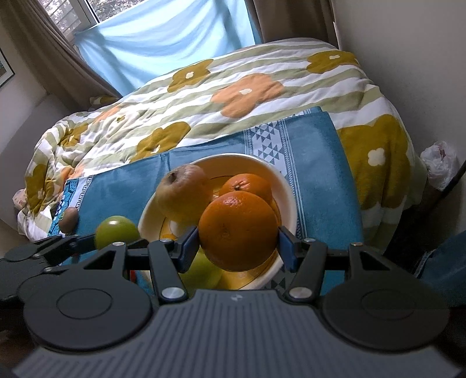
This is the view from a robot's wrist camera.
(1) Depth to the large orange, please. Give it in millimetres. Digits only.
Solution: 121
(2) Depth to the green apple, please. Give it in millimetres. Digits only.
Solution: 188
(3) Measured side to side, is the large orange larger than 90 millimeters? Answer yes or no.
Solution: no
